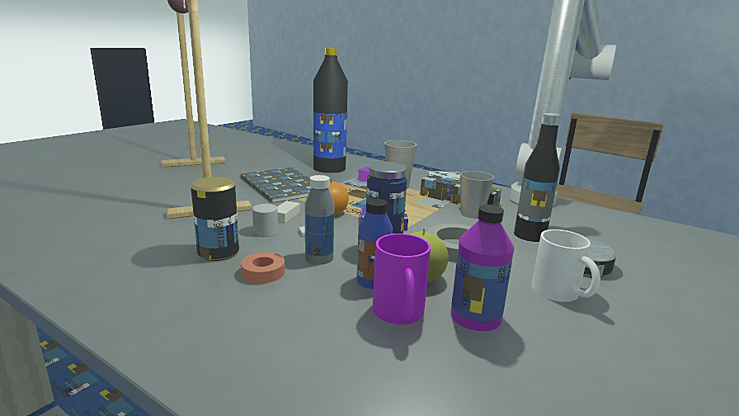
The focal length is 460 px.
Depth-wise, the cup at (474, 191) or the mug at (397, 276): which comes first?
mug

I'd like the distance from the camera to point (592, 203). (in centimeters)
226.2

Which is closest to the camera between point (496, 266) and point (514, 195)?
point (496, 266)

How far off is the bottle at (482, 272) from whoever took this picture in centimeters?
56.4

